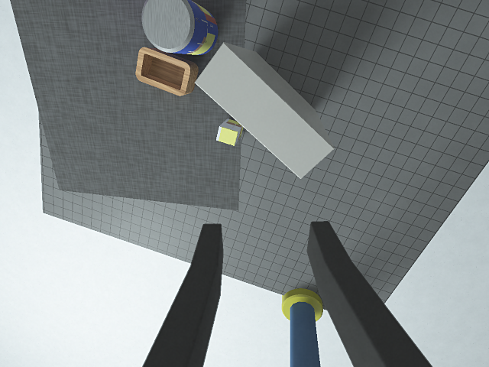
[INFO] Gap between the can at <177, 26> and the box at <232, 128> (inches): 4.2
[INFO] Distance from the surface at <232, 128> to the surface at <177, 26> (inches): 6.2
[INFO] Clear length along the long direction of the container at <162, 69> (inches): 2.6
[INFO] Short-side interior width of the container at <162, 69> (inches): 1.3
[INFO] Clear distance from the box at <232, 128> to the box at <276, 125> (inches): 2.2
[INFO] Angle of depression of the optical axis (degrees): 65
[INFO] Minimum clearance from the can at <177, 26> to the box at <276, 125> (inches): 2.2
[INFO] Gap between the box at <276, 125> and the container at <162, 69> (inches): 2.7
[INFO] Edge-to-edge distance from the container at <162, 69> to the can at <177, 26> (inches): 0.5
